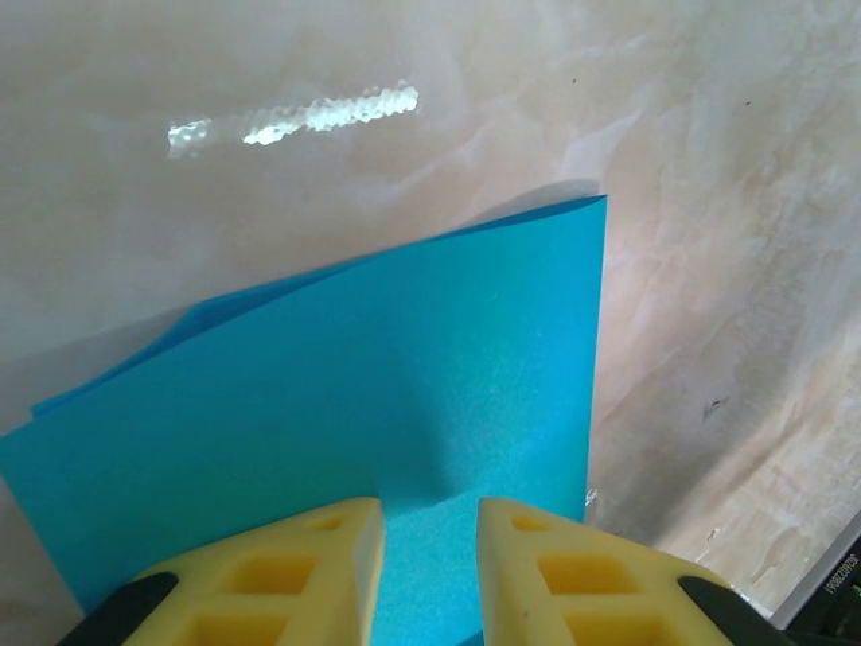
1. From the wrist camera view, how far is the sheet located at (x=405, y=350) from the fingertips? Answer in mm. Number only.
33
